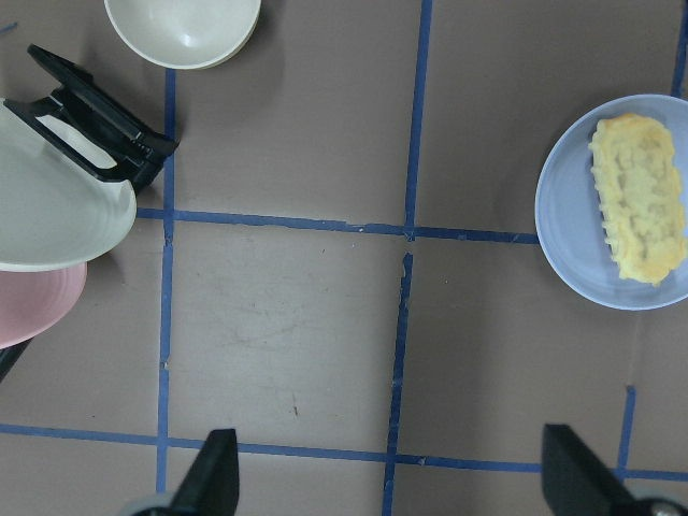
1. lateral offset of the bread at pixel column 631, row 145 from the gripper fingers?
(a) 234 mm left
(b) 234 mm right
b
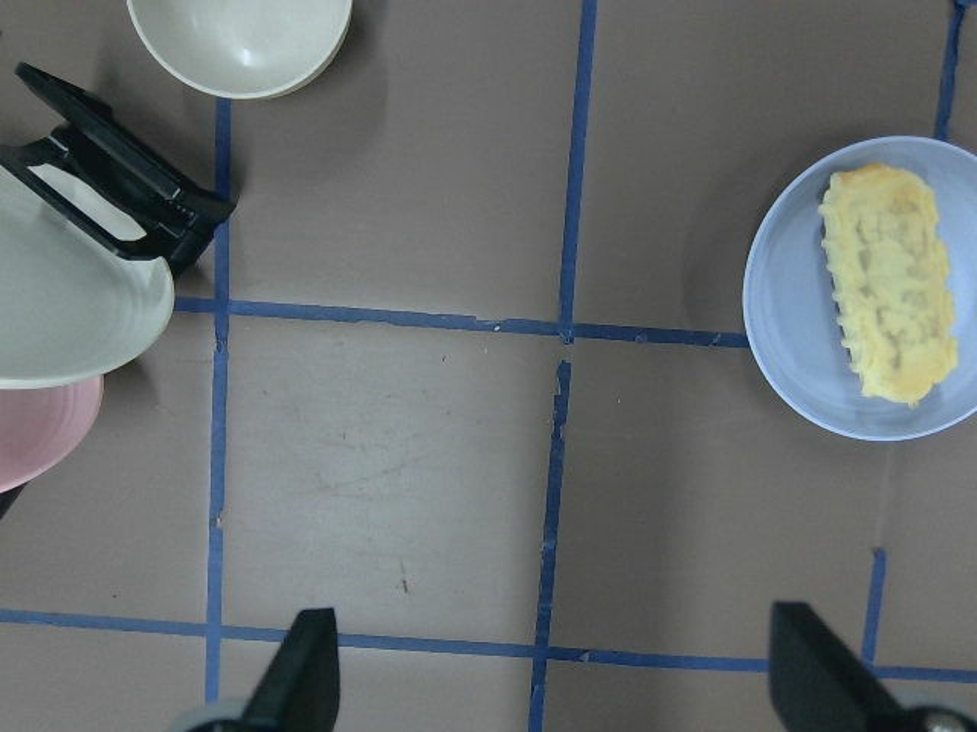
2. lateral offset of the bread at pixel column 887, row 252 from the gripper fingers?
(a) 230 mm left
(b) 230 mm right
b
